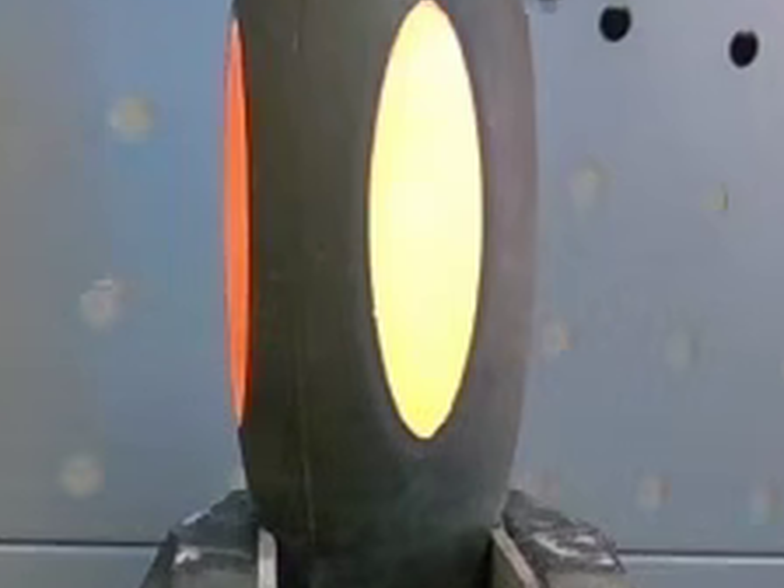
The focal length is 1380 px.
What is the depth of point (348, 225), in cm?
10.3
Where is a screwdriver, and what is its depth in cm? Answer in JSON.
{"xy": [376, 50], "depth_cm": 10.0}
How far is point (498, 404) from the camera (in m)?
0.112
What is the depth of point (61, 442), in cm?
19.1
